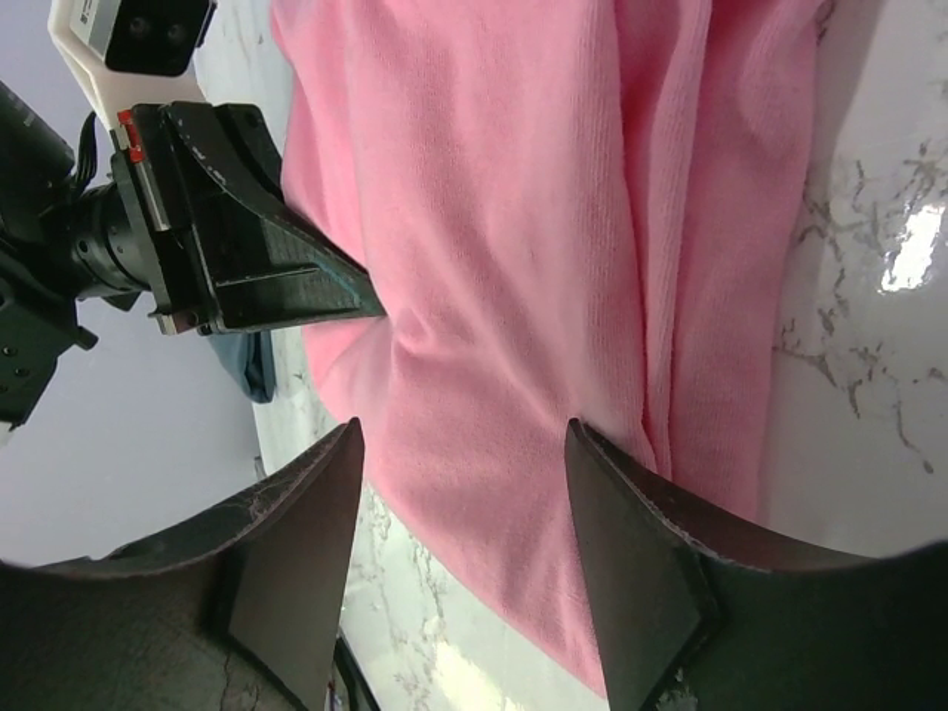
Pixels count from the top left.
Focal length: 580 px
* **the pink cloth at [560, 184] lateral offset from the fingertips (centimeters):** 2 to the right
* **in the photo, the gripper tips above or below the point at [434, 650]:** above
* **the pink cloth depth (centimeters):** 12
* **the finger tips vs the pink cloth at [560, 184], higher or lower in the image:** lower
